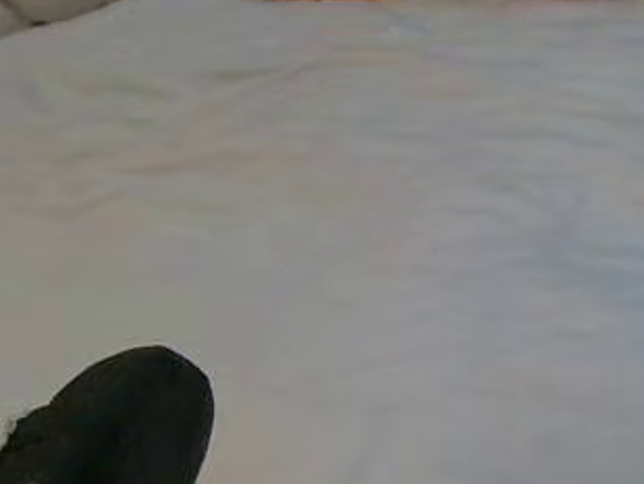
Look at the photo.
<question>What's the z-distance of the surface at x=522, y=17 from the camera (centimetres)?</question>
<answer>roughly 79.8 cm</answer>
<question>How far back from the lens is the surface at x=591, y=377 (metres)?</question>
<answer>roughly 0.376 m</answer>
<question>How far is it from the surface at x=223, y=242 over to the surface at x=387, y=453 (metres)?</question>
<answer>roughly 0.232 m</answer>
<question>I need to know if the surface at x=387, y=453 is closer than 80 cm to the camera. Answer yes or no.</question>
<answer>yes</answer>
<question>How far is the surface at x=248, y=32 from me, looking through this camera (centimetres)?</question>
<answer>roughly 95.3 cm</answer>
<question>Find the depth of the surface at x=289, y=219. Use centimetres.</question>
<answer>roughly 56.2 cm</answer>
